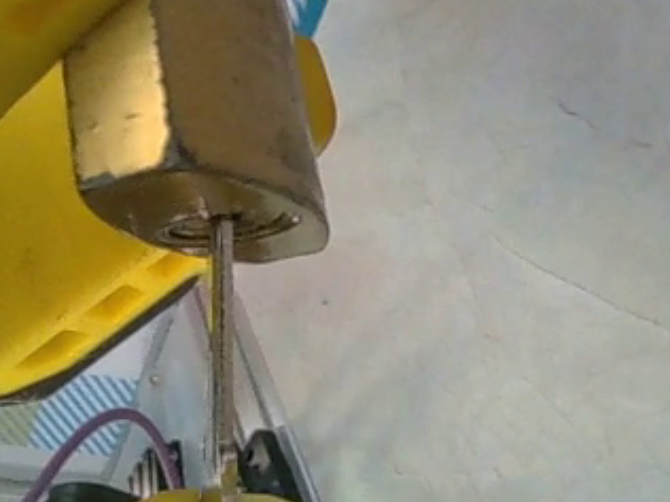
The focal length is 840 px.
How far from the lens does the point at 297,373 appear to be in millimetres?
446

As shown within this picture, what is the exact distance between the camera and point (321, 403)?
41.7 cm

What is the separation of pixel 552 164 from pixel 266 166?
0.251 m

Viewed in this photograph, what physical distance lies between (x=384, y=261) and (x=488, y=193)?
73 millimetres

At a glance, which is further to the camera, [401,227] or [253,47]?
[401,227]

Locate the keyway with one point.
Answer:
(221,225)

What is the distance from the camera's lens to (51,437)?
0.684 meters

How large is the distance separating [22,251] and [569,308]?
0.214m

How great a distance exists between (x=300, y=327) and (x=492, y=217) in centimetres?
15.6

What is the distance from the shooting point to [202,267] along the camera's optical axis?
0.403 feet

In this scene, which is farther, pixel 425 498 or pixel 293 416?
pixel 293 416

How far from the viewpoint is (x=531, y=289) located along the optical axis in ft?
0.995

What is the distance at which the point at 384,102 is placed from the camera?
419 millimetres

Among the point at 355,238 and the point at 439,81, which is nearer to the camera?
the point at 439,81

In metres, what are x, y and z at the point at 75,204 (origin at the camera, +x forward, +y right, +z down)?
(0.108, -0.035, -0.006)

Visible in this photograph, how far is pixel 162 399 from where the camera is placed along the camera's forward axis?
0.629 m

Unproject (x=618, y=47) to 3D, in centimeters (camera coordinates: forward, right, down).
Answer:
(29.0, 9.2, -6.8)

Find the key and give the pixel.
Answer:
[221, 424]

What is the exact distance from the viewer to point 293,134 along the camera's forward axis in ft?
0.250

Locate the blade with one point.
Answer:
[217, 297]
